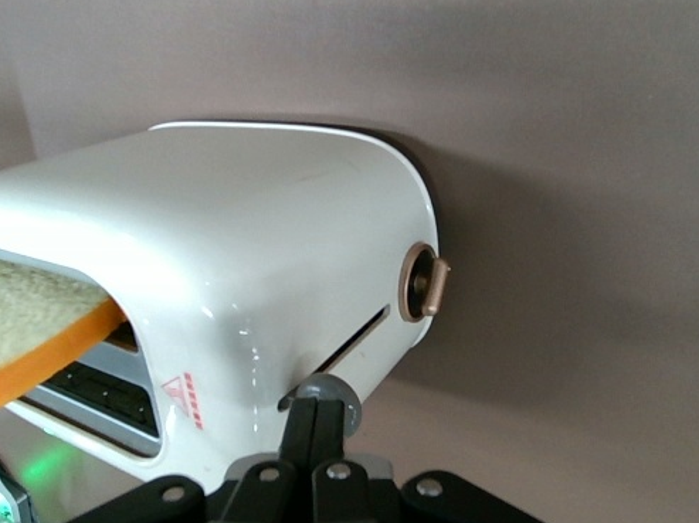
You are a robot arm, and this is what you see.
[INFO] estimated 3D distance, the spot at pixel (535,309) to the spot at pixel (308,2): 20.7 centimetres
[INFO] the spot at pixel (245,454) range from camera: 19.6 centimetres
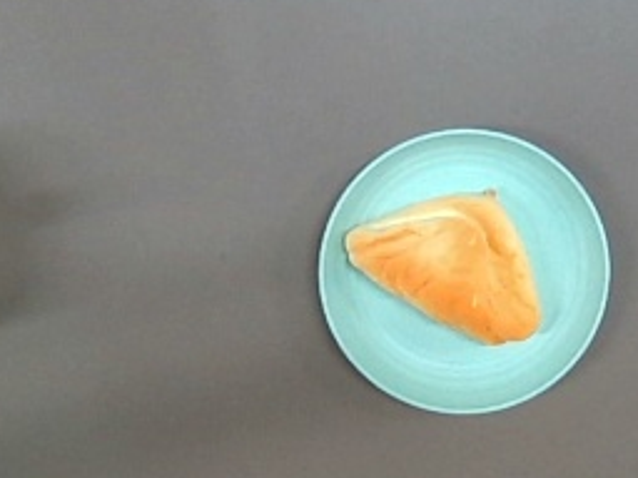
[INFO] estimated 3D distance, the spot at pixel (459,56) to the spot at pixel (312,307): 20.6 centimetres
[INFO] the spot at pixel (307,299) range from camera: 69.4 centimetres
